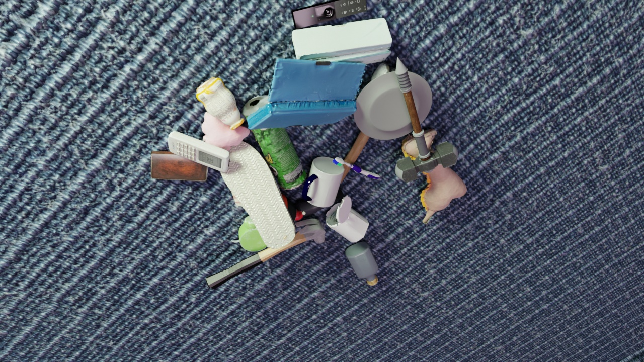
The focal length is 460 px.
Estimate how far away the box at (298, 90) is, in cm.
92.8
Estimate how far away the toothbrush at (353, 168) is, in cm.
113.0
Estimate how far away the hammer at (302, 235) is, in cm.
119.5
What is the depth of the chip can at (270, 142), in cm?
103.3
